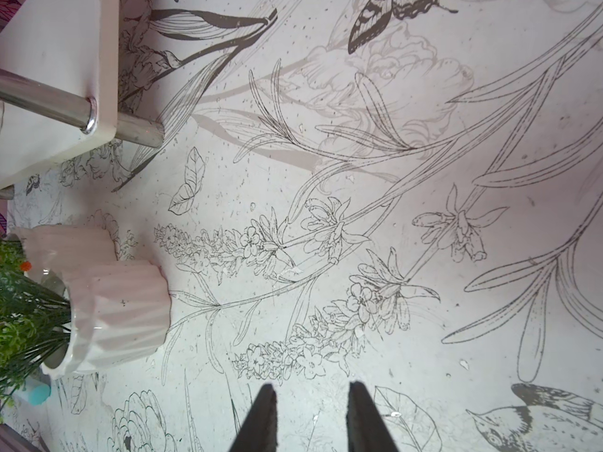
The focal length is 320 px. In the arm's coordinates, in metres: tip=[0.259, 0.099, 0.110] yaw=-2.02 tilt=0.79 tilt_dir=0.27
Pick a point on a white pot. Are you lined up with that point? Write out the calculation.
White pot: pixel (119, 297)
Going straight down, the gripper lands at: (411, 334)
Error right in the image ≈ -0.232 m
Error up in the image ≈ 0.008 m
Image right, in the arm's axes = (cos(yaw), sin(yaw)) = (cos(-2.02), sin(-2.02)) = (-0.434, -0.901)
Image up, in the arm's axes = (-sin(yaw), cos(yaw)) = (0.901, -0.434)
Move = error right × image right + error up × image up = -0.232 × (-0.434, -0.901) + 0.008 × (0.901, -0.434) = (0.108, 0.206) m
New position = tip + move = (0.259, 0.099) + (0.108, 0.206) = (0.367, 0.305) m
Length of the move = √(0.108² + 0.206²) = 0.233 m
Lined up (within 0.02 m)? 0.233 ≥ 0.02, so no
